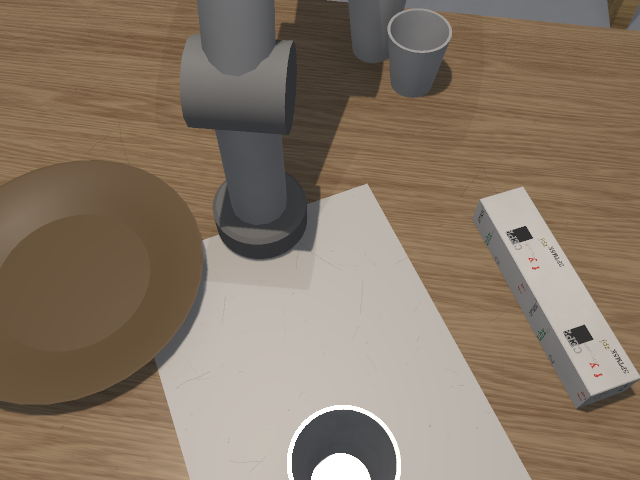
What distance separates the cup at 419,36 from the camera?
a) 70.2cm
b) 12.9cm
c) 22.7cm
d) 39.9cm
a) 70.2cm
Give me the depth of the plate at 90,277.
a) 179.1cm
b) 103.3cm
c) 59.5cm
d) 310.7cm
c) 59.5cm
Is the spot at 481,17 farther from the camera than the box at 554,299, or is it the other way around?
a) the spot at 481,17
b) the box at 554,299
a) the spot at 481,17
